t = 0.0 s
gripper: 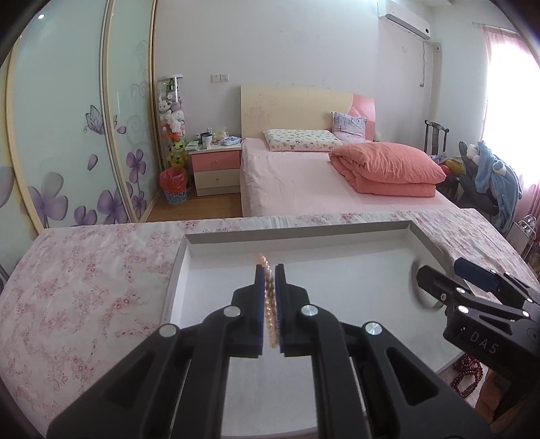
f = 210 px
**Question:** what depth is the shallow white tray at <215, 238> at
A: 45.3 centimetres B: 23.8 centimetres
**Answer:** B: 23.8 centimetres

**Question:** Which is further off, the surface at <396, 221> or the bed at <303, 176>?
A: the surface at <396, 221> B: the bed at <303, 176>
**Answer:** B: the bed at <303, 176>

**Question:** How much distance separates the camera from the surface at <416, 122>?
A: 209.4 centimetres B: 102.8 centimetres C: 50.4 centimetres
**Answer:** A: 209.4 centimetres

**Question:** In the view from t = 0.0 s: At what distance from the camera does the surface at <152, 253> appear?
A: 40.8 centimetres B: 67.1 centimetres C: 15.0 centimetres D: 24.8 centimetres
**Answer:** D: 24.8 centimetres

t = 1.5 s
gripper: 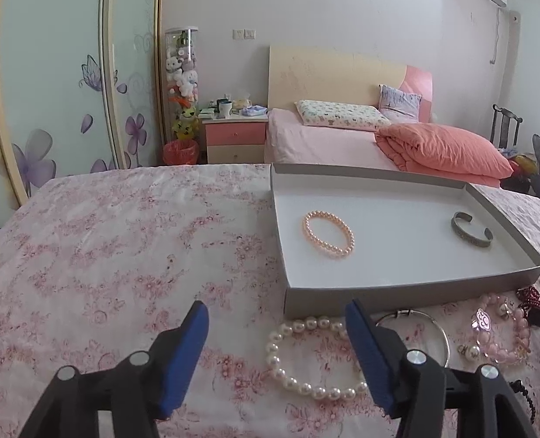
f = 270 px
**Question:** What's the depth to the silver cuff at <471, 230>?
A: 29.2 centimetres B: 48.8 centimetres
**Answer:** A: 29.2 centimetres

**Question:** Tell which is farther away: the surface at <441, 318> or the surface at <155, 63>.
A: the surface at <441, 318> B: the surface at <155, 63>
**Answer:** B: the surface at <155, 63>

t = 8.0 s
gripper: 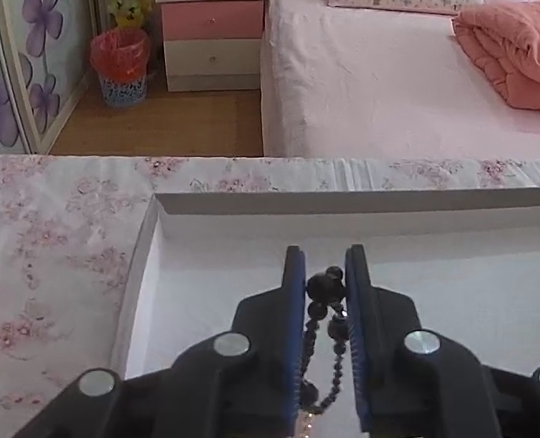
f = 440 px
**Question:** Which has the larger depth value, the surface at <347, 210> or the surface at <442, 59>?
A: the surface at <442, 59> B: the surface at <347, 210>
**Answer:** A: the surface at <442, 59>

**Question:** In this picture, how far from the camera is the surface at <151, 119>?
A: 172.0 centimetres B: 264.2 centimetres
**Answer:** A: 172.0 centimetres

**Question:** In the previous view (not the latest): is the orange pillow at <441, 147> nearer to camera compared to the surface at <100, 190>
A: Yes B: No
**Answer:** B: No

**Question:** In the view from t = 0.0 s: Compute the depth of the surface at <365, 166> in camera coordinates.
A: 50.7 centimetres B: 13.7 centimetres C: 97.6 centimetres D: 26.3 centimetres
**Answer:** C: 97.6 centimetres

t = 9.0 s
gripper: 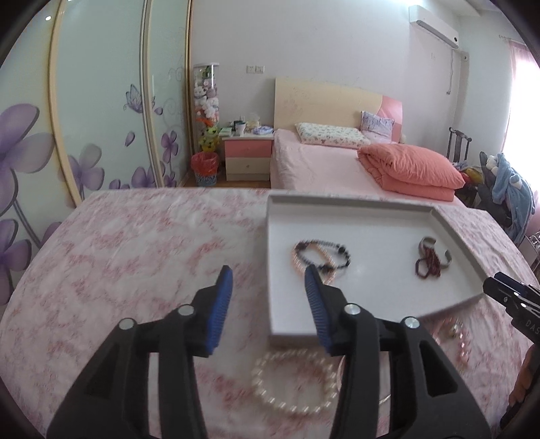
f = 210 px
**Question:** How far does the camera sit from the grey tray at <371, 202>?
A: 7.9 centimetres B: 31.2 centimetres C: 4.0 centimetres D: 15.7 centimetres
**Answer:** B: 31.2 centimetres

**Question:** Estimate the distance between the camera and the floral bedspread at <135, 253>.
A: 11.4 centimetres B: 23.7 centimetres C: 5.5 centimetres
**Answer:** B: 23.7 centimetres

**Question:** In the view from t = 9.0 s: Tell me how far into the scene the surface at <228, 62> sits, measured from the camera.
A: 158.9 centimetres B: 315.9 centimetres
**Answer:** A: 158.9 centimetres

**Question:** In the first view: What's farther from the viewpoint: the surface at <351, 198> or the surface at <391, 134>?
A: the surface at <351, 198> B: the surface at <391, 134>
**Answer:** B: the surface at <391, 134>

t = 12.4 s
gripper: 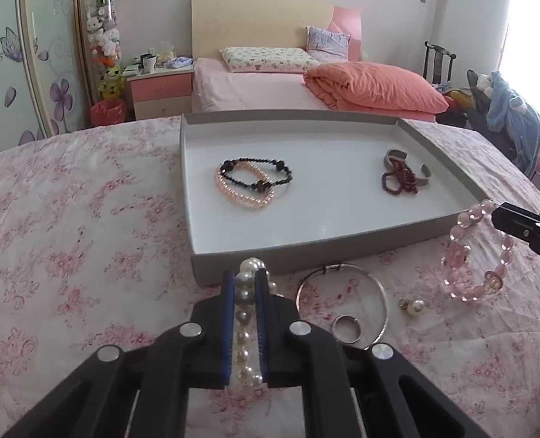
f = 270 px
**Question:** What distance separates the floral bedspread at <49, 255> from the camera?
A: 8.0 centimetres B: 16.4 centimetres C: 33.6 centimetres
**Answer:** B: 16.4 centimetres

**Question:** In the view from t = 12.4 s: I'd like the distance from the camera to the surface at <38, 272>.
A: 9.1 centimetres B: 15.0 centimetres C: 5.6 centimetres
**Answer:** B: 15.0 centimetres

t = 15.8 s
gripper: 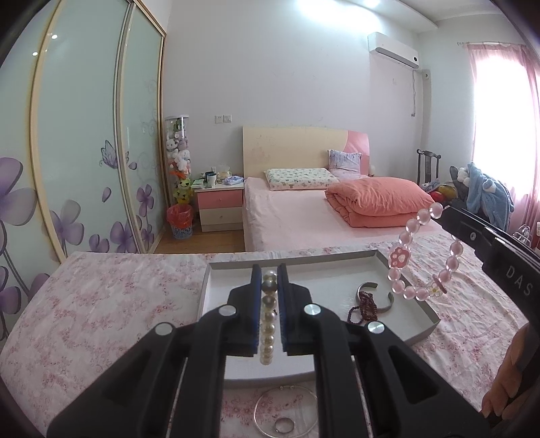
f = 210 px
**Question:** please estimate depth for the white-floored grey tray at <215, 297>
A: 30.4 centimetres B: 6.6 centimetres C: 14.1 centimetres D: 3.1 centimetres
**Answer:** A: 30.4 centimetres

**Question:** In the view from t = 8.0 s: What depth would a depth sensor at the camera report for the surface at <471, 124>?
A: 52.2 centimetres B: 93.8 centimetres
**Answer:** B: 93.8 centimetres

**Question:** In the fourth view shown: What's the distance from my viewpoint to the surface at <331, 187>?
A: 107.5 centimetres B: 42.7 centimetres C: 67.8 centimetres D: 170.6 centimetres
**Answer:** A: 107.5 centimetres

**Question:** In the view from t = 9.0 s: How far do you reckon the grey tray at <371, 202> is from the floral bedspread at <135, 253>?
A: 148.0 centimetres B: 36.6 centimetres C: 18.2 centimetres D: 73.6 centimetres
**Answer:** B: 36.6 centimetres

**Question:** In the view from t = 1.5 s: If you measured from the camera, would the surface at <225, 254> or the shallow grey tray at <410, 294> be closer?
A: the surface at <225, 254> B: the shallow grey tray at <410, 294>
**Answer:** B: the shallow grey tray at <410, 294>

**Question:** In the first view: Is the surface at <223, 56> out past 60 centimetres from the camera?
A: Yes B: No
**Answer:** A: Yes

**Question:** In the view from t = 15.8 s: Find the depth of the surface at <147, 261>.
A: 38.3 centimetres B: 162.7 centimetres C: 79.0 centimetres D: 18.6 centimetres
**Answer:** A: 38.3 centimetres

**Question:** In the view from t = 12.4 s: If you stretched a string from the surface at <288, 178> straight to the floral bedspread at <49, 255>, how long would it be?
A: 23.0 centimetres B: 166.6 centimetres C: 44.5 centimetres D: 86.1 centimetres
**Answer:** A: 23.0 centimetres

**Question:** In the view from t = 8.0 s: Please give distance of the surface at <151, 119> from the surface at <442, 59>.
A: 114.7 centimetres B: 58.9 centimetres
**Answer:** A: 114.7 centimetres

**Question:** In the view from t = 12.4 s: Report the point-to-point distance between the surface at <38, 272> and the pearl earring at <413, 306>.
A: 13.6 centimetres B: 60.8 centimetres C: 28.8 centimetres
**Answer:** C: 28.8 centimetres

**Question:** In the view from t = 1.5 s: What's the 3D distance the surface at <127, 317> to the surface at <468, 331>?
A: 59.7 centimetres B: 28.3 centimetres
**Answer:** B: 28.3 centimetres

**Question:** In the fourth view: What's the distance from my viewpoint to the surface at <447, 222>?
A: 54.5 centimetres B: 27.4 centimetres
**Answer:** B: 27.4 centimetres

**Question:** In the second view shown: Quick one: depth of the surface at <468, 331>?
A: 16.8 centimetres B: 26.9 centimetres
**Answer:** A: 16.8 centimetres

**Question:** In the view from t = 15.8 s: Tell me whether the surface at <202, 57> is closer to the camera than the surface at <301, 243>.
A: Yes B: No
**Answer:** B: No

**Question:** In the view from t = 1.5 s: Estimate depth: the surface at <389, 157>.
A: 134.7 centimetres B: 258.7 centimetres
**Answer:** A: 134.7 centimetres

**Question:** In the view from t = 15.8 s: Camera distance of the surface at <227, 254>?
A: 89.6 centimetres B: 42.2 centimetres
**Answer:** B: 42.2 centimetres

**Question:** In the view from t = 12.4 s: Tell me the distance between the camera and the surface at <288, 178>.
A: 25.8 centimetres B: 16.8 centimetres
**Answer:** A: 25.8 centimetres

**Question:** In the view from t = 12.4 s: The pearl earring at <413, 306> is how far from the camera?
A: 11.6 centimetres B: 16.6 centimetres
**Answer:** B: 16.6 centimetres

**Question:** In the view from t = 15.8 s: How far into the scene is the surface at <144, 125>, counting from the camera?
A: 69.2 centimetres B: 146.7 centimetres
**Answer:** B: 146.7 centimetres

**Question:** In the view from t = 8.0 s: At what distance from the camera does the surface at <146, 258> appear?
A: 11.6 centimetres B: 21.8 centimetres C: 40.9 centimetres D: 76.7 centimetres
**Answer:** B: 21.8 centimetres

